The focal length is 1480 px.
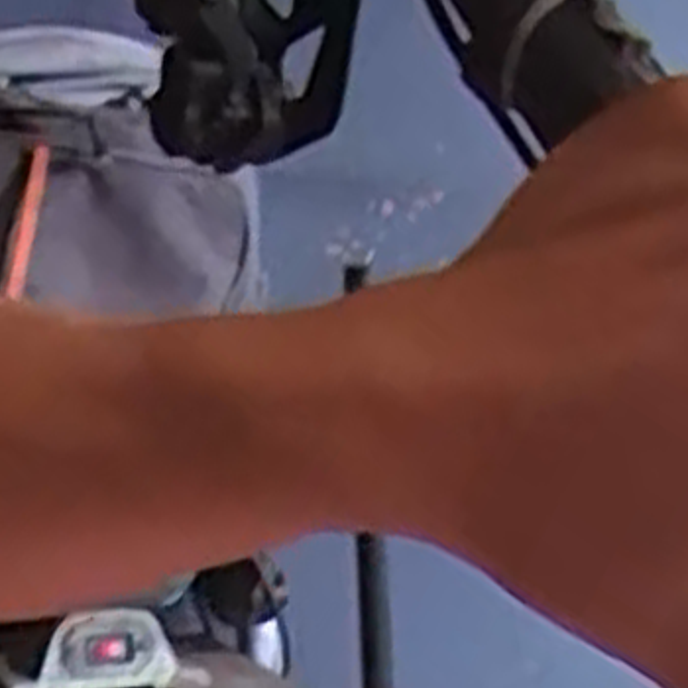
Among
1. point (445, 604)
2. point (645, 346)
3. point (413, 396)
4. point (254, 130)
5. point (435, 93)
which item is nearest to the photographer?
point (645, 346)

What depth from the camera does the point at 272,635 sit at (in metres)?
1.294

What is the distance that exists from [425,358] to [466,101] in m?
1.037

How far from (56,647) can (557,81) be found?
0.939 metres

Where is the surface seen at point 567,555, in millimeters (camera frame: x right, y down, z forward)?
(38, 36, 251)

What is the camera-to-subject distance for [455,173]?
1.353m

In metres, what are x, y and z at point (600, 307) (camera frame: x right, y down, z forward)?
(0.044, -0.006, 0.251)

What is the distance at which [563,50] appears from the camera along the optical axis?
30.3 cm

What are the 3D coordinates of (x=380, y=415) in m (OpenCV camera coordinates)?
(0.007, 0.013, 0.269)

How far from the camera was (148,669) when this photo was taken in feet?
3.872

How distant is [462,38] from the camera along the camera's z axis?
13.27 inches

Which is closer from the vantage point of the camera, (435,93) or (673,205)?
(673,205)

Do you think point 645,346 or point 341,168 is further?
point 341,168

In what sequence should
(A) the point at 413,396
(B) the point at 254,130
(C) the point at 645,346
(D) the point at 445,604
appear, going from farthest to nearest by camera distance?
(D) the point at 445,604 > (B) the point at 254,130 > (A) the point at 413,396 > (C) the point at 645,346

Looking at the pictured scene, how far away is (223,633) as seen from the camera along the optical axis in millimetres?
1355

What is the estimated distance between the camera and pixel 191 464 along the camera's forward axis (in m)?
0.295

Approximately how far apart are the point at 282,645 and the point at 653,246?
3.648 feet

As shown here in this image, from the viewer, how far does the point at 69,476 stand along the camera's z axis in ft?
1.046

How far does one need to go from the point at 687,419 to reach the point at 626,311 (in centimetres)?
2.2

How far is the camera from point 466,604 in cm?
150.8

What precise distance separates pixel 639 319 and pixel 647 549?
3.8cm

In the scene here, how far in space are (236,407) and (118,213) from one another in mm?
834

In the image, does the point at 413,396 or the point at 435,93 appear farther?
the point at 435,93
